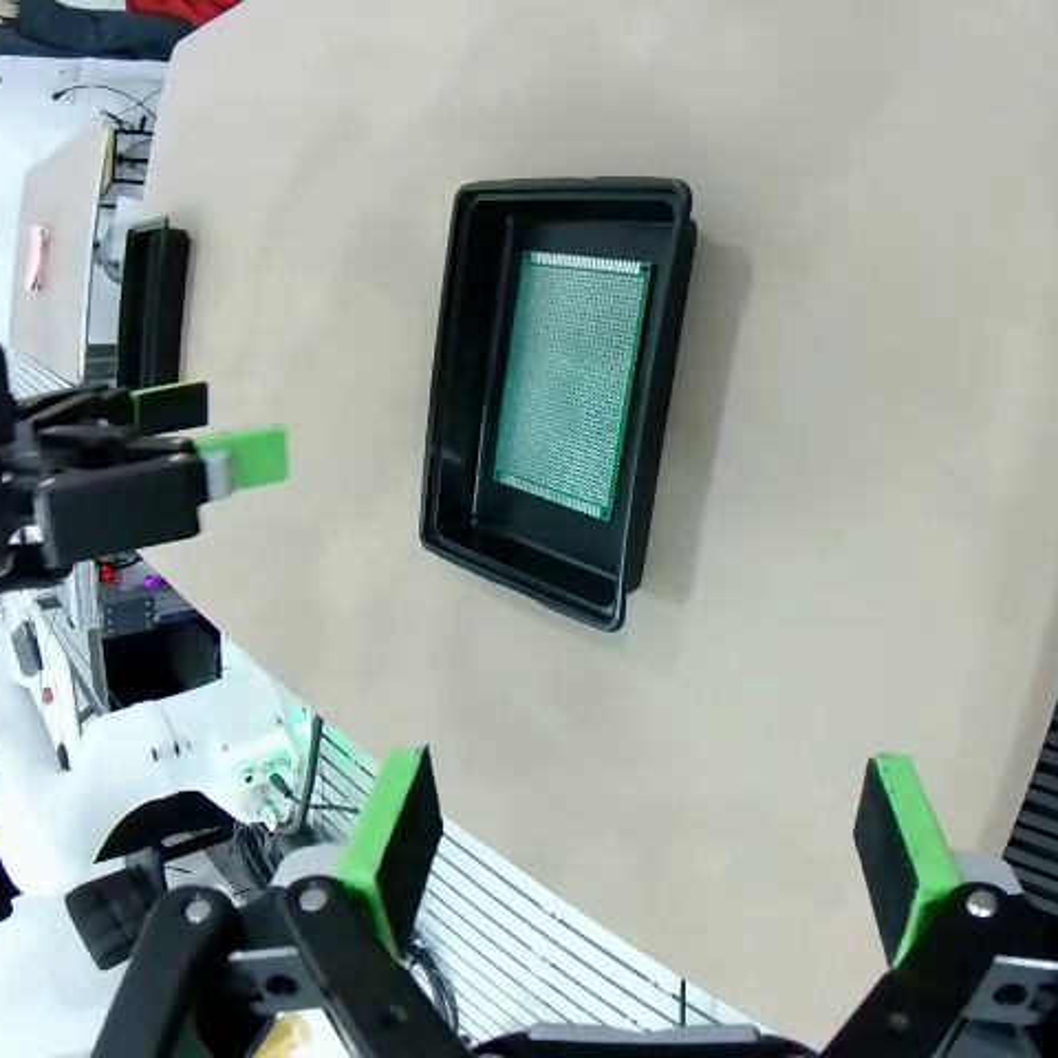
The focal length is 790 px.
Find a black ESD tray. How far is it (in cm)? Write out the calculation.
Position in the image: (571, 560)
Opposite edges: (522, 591), (581, 178)
Span in the image = sqrt((581 - 522)^2 + (591 - 178)^2) = 417 px
True span: about 19.1 cm
Distance = focal length * true span / span in the image = 790 * 19.1 / 417 = 36.2 cm
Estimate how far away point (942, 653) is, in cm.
28.2
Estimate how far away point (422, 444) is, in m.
0.444
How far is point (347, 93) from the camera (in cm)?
45.6
